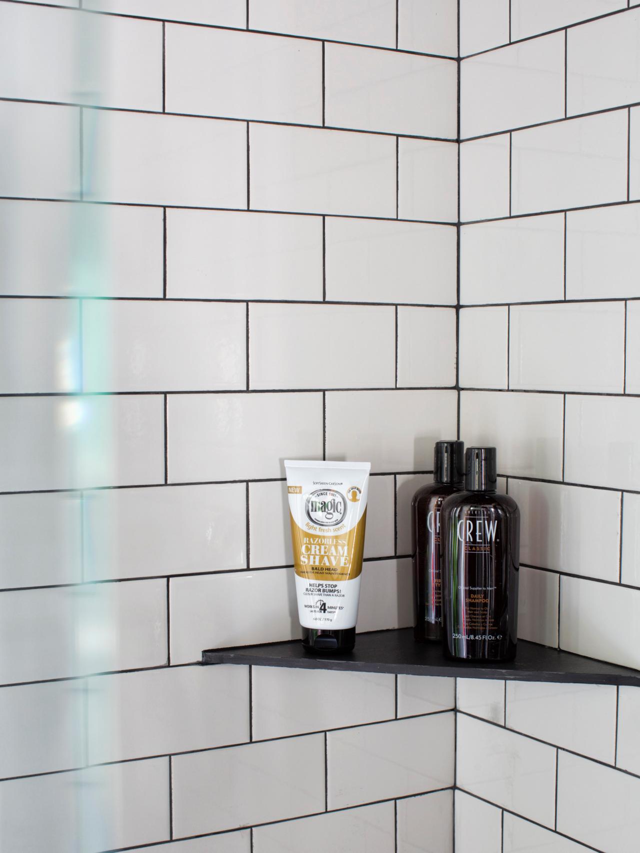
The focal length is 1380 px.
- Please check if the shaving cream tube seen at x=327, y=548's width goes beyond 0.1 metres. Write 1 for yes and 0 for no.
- 0
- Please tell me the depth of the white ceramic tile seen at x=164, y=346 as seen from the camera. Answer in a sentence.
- In this image, the depth of the white ceramic tile seen at x=164, y=346 is roughly 1.26 metres.
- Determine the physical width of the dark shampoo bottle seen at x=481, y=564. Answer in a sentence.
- Edge to edge, the dark shampoo bottle seen at x=481, y=564 spans 0.07 metres.
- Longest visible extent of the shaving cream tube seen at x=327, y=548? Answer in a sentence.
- At full length, the shaving cream tube seen at x=327, y=548 measures close to 0.17 metres.
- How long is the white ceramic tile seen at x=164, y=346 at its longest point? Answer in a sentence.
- The longest measurement of the white ceramic tile seen at x=164, y=346 is around 0.15 metres.
